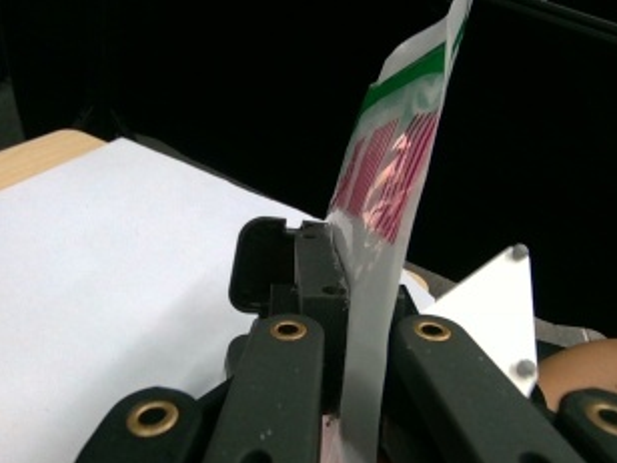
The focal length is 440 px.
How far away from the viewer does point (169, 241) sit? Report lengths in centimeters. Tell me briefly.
Relative to the camera, point (169, 241) sits at a depth of 49.0 cm.

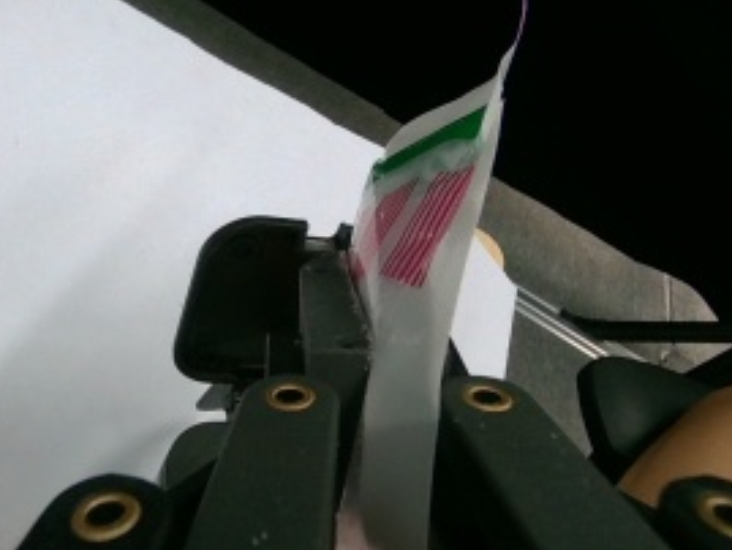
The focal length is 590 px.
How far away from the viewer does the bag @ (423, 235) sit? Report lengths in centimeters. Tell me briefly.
Relative to the camera, the bag @ (423, 235) sits at a depth of 8.8 cm.

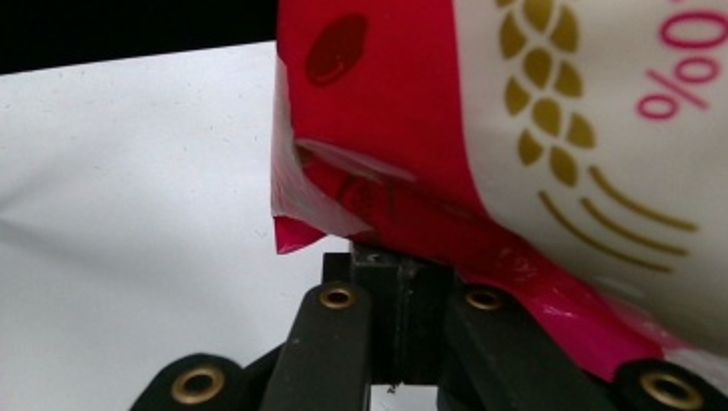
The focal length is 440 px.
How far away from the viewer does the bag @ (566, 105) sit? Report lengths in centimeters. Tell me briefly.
Relative to the camera, the bag @ (566, 105) sits at a depth of 5.1 cm.

